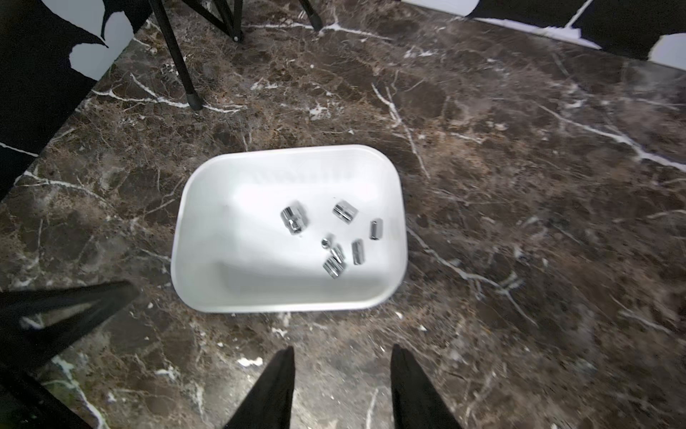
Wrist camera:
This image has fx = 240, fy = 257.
The camera is separated from the surface at (611, 193) by 30 centimetres.
As the crow flies, the surface at (202, 300) to the surface at (202, 139) is 24 centimetres.
The surface at (137, 164) lies at roughly 37 centimetres from the camera.
From the lens, the surface at (202, 300) is about 25 centimetres away.
